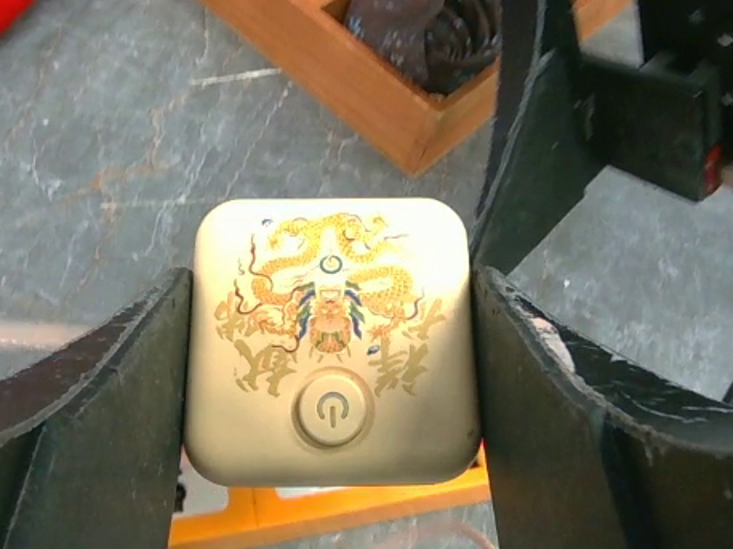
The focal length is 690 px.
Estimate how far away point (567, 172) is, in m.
0.244
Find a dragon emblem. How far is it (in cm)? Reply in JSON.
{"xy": [325, 304], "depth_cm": 13.5}
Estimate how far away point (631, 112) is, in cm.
22.8
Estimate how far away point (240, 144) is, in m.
0.348
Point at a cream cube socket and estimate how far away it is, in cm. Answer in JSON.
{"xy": [330, 365], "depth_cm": 13.3}
